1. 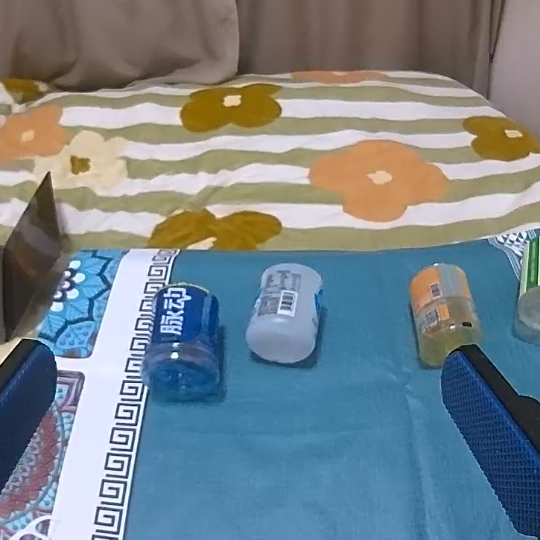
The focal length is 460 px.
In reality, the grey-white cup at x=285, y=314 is 5.7 cm wide.
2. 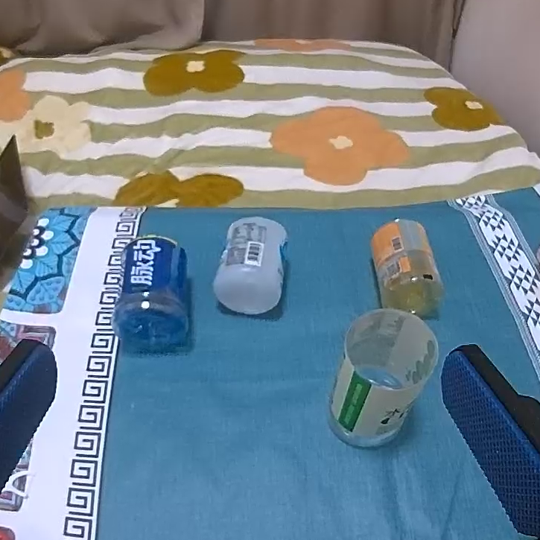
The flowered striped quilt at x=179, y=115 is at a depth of 102.2 cm.
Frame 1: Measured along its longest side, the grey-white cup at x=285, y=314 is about 9.1 cm.
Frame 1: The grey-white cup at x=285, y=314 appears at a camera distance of 37.0 cm.
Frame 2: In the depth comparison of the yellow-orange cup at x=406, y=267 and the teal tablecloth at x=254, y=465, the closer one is the teal tablecloth.
